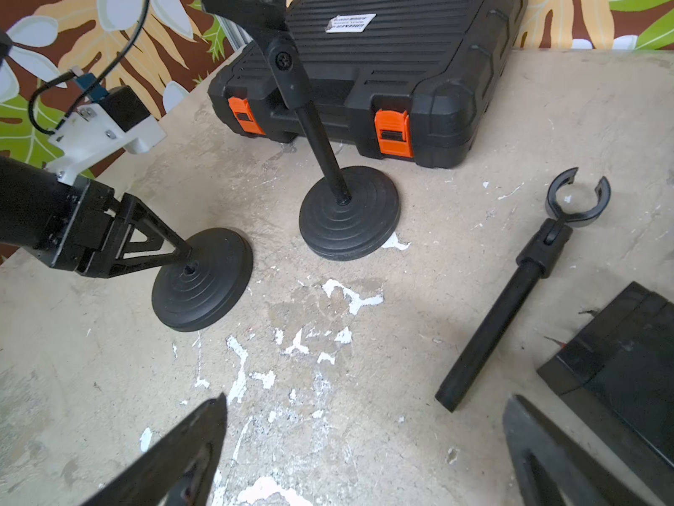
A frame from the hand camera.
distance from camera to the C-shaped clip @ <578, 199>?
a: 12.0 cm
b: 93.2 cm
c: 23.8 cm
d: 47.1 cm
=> c
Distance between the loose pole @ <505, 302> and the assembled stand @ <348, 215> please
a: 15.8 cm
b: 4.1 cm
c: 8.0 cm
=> a
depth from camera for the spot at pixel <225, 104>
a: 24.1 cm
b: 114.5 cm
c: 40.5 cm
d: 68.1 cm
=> c
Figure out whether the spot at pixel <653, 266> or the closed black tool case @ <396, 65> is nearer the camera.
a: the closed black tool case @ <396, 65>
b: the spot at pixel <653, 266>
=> b
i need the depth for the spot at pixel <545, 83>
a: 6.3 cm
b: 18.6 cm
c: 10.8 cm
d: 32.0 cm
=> d
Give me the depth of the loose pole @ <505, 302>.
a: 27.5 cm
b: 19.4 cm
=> b
